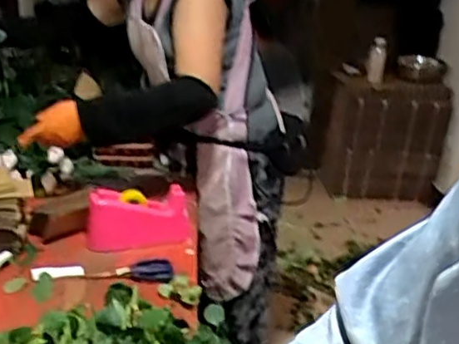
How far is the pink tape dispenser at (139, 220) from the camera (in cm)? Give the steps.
Opposite edges: (87, 221), (188, 215)
True span parallel to the image plane ≈ 20.2 cm
Span in the image = √((188 − 87)² + (221 − 215)²) = 101 px
Focal length ≈ 630 px
Depth = focal length × true span / span in the image = 630 × 20.2 / 101 = 126.0 cm
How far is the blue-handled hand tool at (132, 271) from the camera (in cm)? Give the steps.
Opposite edges: (30, 270), (173, 270)
True span parallel to the image plane ≈ 26.1 cm
Span in the image = 173 − 30 = 143 px
Depth = focal length × true span / span in the image = 630 × 26.1 / 143 = 115.0 cm
